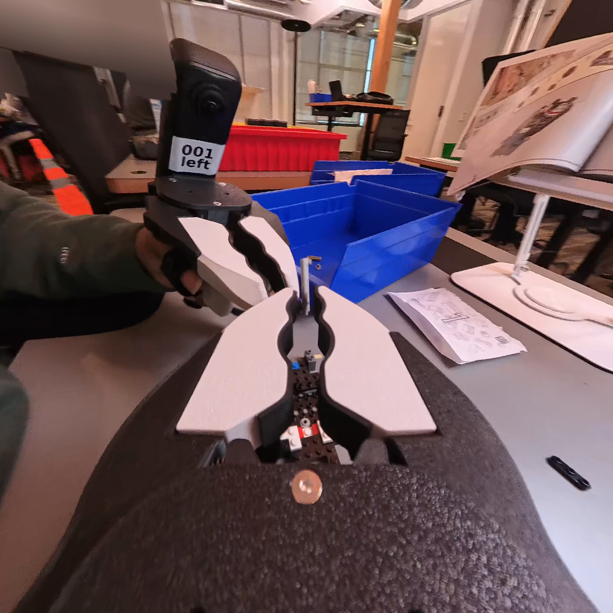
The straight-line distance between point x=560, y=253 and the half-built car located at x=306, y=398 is 331.9 centimeters.
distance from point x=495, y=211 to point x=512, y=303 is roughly 349.7 centimeters
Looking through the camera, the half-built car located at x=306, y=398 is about 22.3 centimeters away.
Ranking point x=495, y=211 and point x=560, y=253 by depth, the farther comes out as point x=495, y=211.
